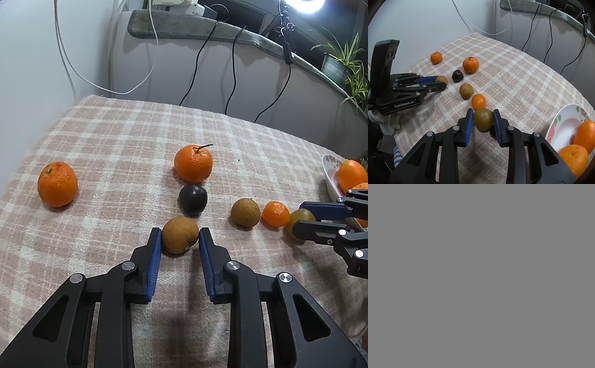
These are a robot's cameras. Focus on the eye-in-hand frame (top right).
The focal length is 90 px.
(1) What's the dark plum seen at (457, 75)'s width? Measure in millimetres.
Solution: approximately 26 millimetres
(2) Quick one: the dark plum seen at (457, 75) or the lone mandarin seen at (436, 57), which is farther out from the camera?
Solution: the lone mandarin
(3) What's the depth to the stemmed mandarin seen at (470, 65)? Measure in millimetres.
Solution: approximately 180 millimetres
